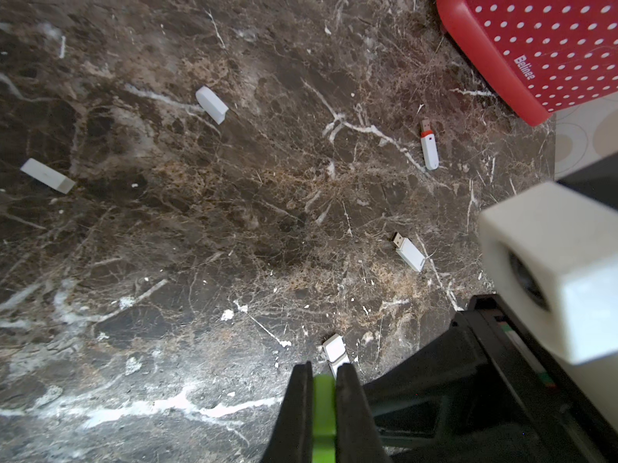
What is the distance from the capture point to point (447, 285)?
329mm

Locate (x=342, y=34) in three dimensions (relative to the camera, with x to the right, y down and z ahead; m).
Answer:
(0.034, -0.180, 0.251)

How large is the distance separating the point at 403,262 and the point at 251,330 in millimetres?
178

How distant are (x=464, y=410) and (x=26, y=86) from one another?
0.278 metres

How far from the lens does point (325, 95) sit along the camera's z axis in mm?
242

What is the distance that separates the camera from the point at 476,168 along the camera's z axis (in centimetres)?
36.1

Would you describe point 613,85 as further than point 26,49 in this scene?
Yes

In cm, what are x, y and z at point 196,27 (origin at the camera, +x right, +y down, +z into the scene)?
(-8.0, -13.8, 19.1)

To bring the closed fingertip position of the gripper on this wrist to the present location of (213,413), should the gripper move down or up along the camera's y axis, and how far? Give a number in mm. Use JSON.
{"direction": "down", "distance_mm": 76}

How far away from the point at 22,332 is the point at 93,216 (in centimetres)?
6.8

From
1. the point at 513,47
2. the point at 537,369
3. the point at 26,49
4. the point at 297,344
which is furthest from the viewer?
the point at 513,47

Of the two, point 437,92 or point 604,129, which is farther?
point 604,129

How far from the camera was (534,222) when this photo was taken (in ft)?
0.200

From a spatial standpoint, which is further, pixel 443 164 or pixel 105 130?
pixel 443 164

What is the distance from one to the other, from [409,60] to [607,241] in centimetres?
31.7

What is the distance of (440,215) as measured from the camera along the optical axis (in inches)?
12.72

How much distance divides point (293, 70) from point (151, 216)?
15.9 cm

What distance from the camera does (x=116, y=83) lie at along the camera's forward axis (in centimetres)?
17.0

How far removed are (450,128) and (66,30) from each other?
372 mm

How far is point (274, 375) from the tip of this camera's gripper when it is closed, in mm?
143

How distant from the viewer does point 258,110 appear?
212mm

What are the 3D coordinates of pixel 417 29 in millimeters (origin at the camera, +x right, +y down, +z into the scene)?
(130, -226, 302)

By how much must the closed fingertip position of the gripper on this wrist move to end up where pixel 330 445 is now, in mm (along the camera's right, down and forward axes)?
(1, 7, -21)

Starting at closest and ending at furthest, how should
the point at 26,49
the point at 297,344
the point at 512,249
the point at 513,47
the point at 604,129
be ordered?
the point at 512,249, the point at 26,49, the point at 297,344, the point at 513,47, the point at 604,129

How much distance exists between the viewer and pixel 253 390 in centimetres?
21.1

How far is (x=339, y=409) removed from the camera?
2.83 inches

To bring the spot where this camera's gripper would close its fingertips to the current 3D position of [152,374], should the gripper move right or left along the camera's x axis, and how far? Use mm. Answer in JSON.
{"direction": "left", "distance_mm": 109}
